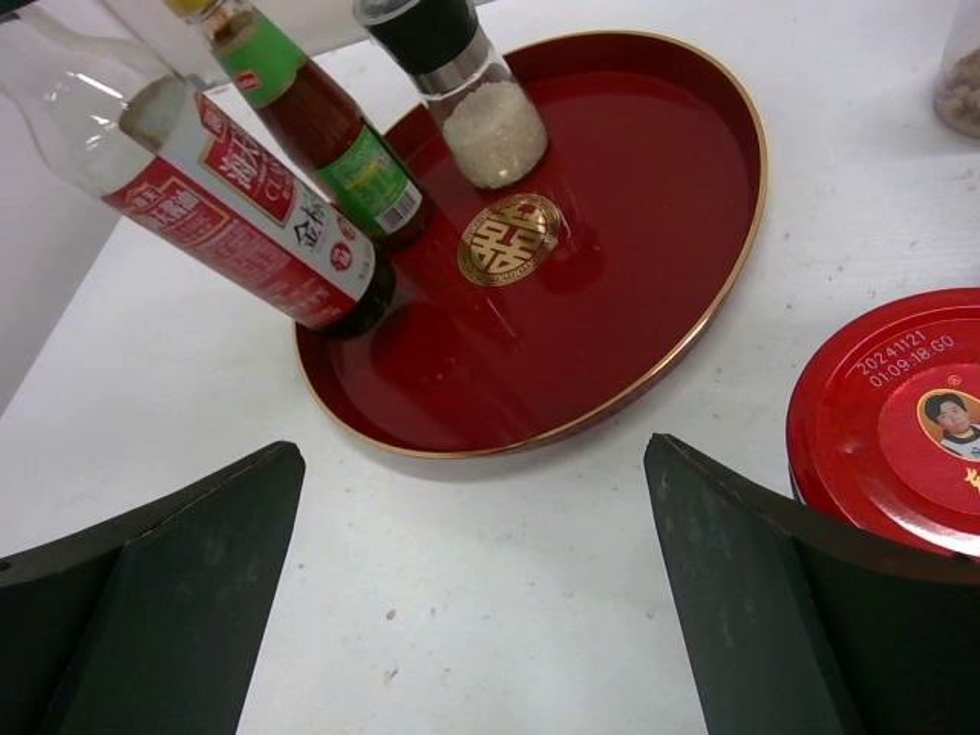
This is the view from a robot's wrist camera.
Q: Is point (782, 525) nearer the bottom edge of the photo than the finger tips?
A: Yes.
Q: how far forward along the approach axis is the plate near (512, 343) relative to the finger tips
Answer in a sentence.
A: The plate near (512, 343) is 14.9 centimeters ahead.
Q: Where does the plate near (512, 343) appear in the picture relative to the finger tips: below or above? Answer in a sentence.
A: In the picture, the plate near (512, 343) is above the finger tips.
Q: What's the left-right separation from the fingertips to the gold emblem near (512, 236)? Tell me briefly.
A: Best guess: 1.9 centimeters to the right.
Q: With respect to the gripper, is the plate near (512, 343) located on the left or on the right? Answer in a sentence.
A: The answer is right.
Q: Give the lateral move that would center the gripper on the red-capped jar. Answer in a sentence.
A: I'd say 8.3 centimeters to the right.
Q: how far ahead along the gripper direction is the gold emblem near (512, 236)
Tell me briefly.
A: Around 22.5 centimeters forward.
